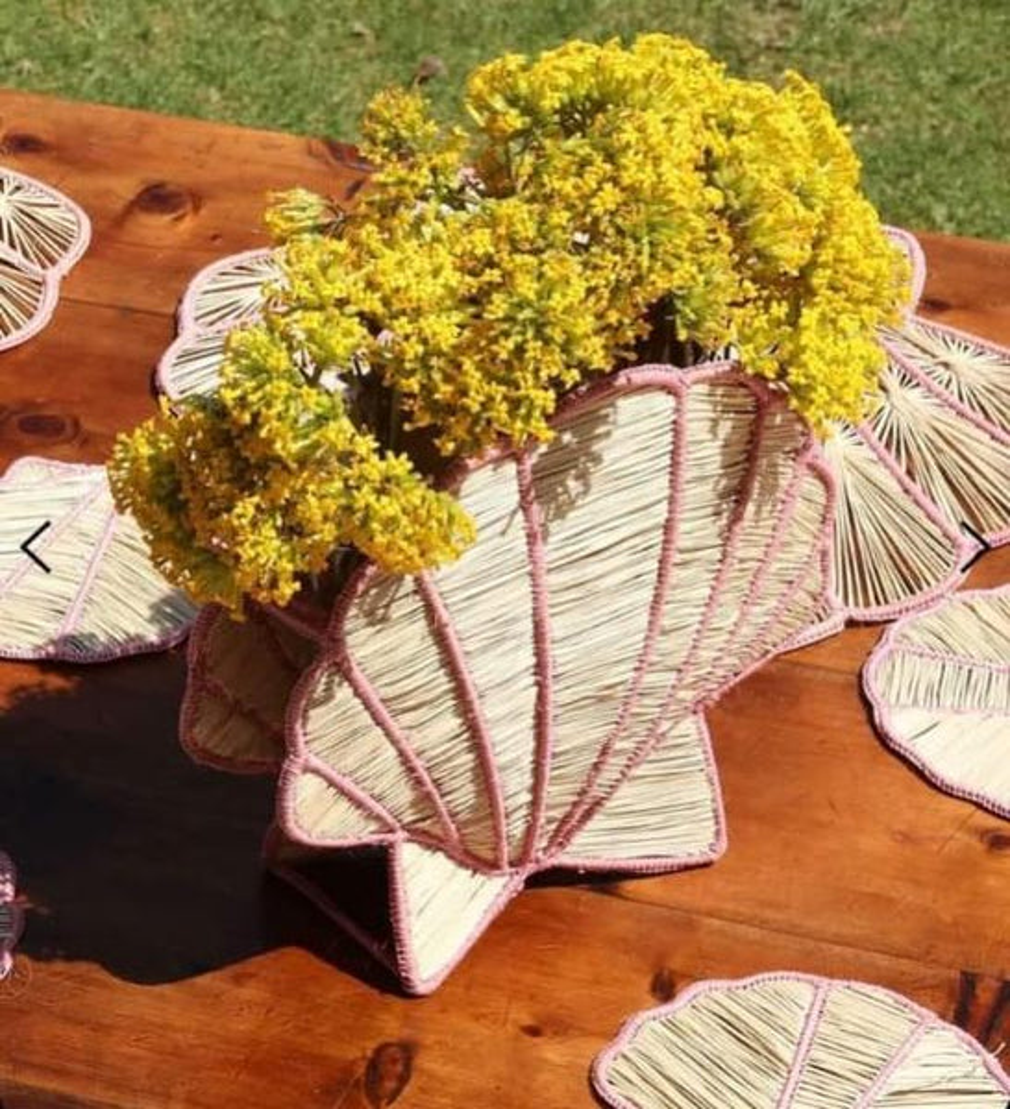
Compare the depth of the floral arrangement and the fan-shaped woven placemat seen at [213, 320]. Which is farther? the fan-shaped woven placemat
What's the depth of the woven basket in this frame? 183 centimeters
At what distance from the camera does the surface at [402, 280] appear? 167 centimeters
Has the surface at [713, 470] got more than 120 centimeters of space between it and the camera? yes
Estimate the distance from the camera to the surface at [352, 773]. 184 centimeters
